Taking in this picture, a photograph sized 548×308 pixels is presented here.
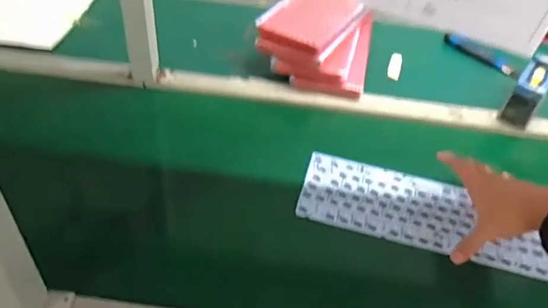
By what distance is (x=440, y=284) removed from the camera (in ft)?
2.21

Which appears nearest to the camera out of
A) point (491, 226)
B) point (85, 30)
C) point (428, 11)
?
point (428, 11)

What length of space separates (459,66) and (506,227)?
50.6 cm

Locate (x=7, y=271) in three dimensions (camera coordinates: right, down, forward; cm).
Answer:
(-24.4, 10.8, 43.5)

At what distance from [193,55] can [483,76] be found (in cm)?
57.8

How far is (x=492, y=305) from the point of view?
647mm

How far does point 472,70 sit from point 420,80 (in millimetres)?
101

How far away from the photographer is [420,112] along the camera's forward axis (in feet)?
2.69

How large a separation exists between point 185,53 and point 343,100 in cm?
32.0

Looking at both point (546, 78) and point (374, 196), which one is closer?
point (374, 196)

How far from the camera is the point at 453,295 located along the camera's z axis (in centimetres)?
66.4

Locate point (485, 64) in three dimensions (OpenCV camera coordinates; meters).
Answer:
(0.419, -0.178, 0.942)

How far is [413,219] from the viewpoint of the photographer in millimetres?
645

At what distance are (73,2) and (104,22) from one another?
10.9 cm

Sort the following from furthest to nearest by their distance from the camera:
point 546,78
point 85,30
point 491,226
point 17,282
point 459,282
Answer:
point 85,30 → point 546,78 → point 459,282 → point 491,226 → point 17,282

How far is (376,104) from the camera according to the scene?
0.84 meters

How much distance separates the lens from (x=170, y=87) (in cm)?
83.8

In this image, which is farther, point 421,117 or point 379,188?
point 421,117

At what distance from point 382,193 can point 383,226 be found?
2.40 inches

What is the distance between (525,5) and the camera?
0.25m

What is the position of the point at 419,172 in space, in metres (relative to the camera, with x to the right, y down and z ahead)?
(0.297, 0.038, 0.972)

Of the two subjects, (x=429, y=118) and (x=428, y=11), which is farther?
(x=429, y=118)

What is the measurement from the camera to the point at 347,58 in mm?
811
